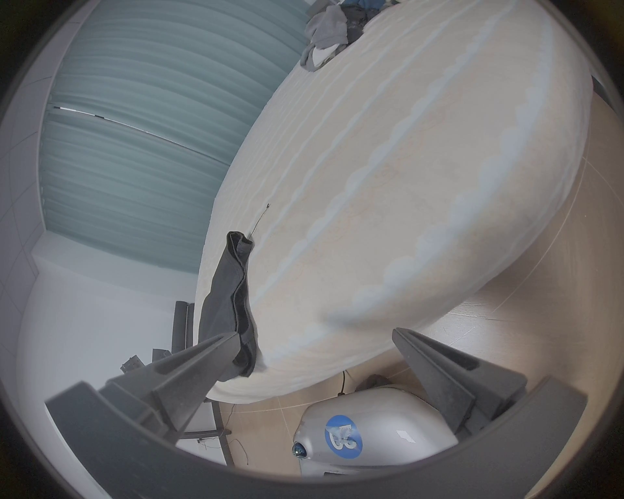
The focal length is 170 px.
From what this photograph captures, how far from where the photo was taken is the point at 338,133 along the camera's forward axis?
6.63 inches

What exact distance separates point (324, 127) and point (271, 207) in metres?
0.14

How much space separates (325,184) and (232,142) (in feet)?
5.23

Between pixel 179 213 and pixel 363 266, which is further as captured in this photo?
pixel 179 213

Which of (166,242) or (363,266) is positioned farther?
(166,242)

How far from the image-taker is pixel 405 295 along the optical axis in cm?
9.8

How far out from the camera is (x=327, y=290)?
0.429 feet

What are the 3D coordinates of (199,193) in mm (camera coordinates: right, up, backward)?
(-1127, 564, -1454)

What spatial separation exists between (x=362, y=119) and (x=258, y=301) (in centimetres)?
24.0

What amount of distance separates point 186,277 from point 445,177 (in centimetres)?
268.8

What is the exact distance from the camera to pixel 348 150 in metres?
0.15

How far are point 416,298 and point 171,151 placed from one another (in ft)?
6.14

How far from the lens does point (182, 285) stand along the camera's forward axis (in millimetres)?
1906

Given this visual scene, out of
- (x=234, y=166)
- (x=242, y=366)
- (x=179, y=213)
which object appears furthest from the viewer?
(x=179, y=213)

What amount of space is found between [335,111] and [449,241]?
8.61 inches

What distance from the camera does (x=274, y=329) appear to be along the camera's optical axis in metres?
0.17

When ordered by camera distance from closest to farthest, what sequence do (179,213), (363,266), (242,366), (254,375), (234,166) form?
(363,266) < (242,366) < (254,375) < (234,166) < (179,213)

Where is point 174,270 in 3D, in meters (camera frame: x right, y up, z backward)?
(-1.900, -0.291, -1.935)

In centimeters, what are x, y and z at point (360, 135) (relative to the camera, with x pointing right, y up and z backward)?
(4.7, 10.9, -13.9)

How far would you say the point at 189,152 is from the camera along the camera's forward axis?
1.17m

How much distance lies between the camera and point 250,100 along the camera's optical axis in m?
1.08

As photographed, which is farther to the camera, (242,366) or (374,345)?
(242,366)

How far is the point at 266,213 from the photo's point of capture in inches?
10.14
